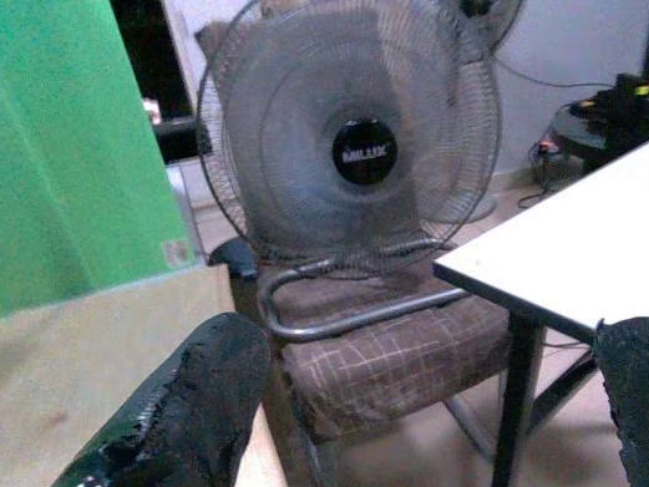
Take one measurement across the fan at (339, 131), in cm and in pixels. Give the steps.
Physical size ≈ 46.7 cm
Edge pixels: (203, 168), (494, 90)
Apparent size = √((494 - 203)² + (168 - 90)²) = 301 px
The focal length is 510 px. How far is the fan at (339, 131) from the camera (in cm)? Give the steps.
Depth = focal length · physical size / apparent size = 510 · 46.7 / 301 = 79.1 cm
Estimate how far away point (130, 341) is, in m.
0.38
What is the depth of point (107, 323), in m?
0.41
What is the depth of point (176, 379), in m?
0.07
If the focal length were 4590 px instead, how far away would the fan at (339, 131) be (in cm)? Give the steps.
Depth = focal length · physical size / apparent size = 4590 · 46.7 / 301 = 712.1 cm
